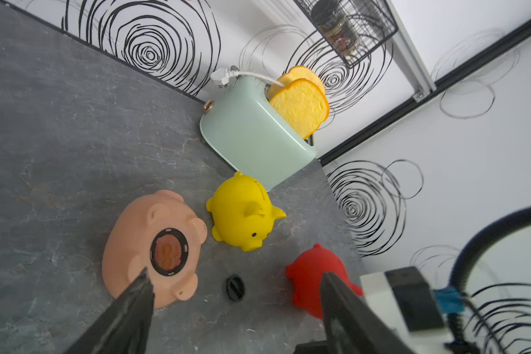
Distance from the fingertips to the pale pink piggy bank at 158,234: 17.7 cm.
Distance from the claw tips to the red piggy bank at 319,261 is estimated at 41.3 cm.
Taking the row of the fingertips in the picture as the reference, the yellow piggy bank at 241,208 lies above it.
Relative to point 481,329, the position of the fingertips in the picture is higher.
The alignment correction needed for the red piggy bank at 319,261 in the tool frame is 15.7 cm right and 29.4 cm down.
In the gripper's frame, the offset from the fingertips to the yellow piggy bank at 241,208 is 1.0 cm right, 16.2 cm down and 23.0 cm forward.
